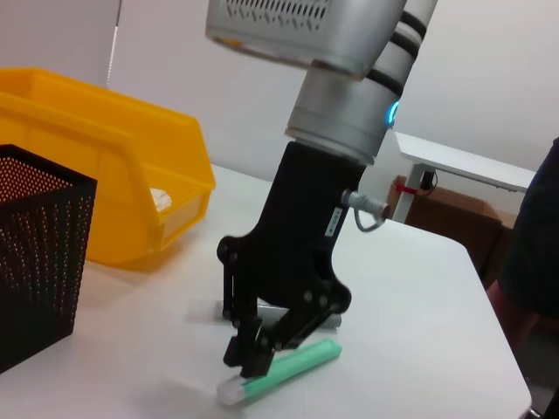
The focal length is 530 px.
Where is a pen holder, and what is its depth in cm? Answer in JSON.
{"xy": [47, 200], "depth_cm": 28.4}
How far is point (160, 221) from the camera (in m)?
0.418
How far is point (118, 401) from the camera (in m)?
0.308
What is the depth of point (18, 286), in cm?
29.0
